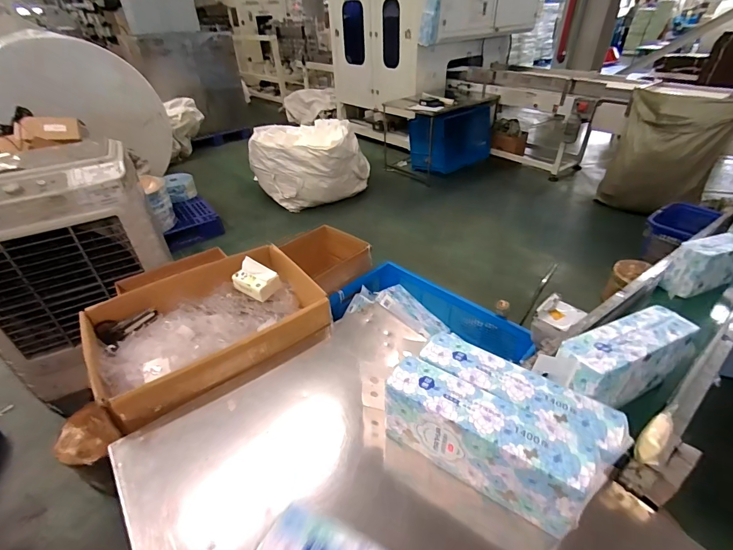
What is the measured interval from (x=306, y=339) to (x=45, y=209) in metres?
0.891

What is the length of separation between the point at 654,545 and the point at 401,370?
502 millimetres

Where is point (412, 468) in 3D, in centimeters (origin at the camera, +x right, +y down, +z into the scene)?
(9.9, 41.6, 78.4)

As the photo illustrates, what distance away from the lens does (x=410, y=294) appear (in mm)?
1802

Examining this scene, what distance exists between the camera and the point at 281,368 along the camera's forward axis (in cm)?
90.0

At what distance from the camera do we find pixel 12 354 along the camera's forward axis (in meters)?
1.239

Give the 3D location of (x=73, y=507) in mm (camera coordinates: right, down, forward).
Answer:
(-1202, 954, 1497)

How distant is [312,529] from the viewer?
48.5cm

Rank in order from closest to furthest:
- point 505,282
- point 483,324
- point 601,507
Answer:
point 601,507
point 483,324
point 505,282

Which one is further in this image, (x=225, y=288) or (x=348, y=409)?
(x=225, y=288)

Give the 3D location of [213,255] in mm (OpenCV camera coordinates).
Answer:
(-596, -75, 1424)

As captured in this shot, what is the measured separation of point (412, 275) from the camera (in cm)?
185.5

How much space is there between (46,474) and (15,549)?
0.228 m

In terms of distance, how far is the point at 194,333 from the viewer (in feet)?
3.102

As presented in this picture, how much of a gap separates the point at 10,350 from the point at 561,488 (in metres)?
1.638

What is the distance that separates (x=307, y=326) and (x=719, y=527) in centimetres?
168.2

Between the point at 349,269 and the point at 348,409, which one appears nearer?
the point at 348,409

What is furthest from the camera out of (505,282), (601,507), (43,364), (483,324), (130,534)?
(505,282)

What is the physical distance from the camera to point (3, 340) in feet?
3.973

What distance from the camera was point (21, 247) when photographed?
3.720 feet

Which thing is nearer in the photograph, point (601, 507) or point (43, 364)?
point (601, 507)

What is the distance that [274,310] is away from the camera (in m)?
1.126

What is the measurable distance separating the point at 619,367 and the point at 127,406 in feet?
3.134
